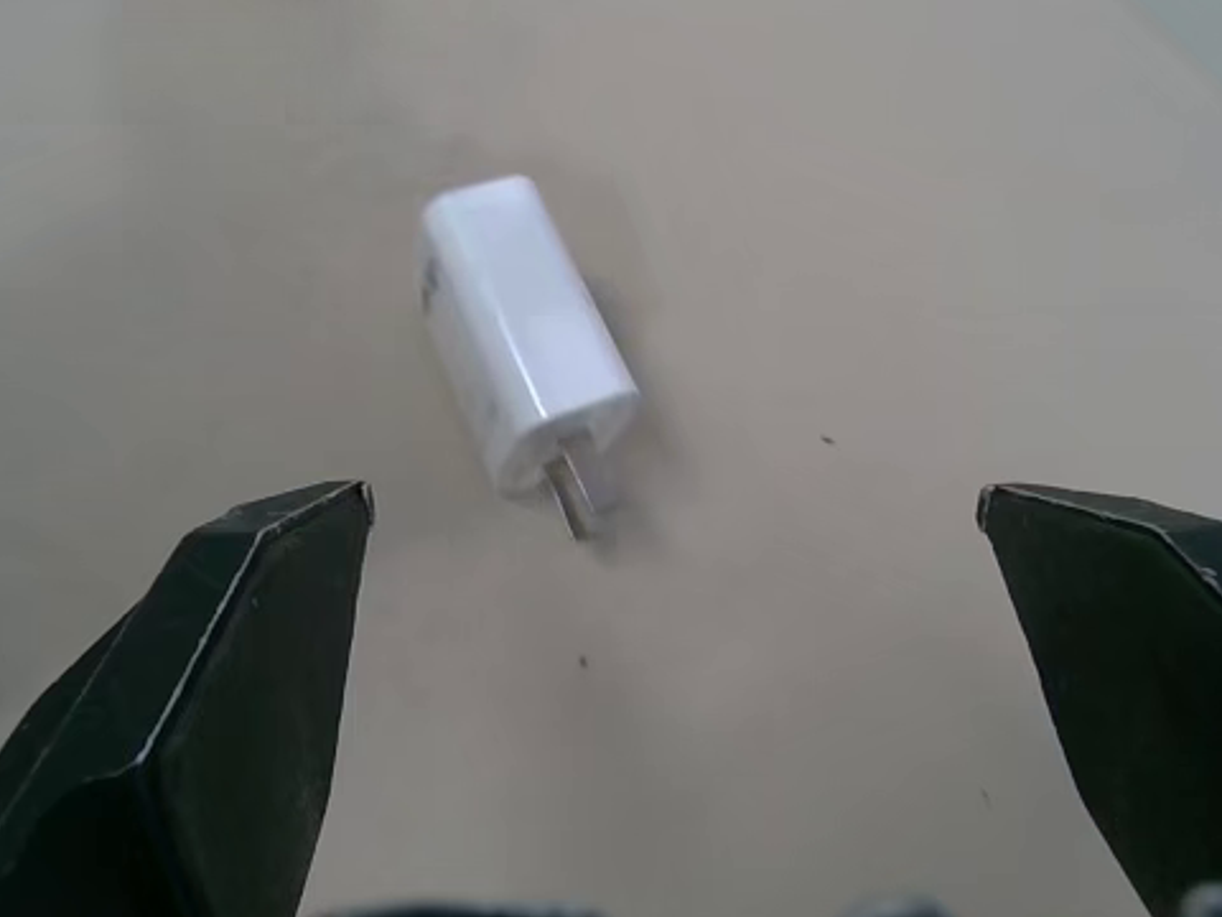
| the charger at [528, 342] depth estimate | 0.18 m |
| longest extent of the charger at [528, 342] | 0.07 m |
